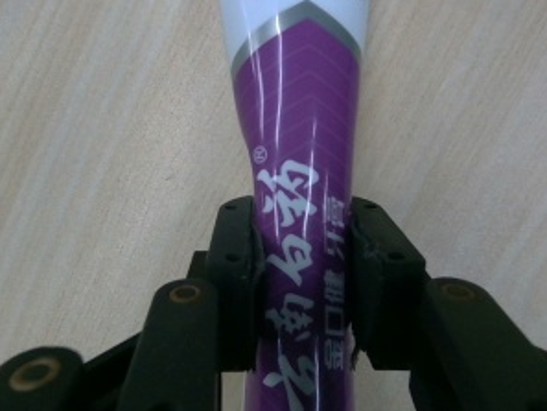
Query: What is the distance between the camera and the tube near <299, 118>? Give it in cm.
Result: 8.0 centimeters.
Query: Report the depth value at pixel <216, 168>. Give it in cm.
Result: 11.3 centimeters.
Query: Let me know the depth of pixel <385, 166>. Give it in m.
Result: 0.112 meters.
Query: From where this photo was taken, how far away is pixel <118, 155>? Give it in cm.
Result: 11.4 centimeters.
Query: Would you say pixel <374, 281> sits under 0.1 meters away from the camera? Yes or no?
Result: Yes.
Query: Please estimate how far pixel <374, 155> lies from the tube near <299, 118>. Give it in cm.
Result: 3.9 centimeters.
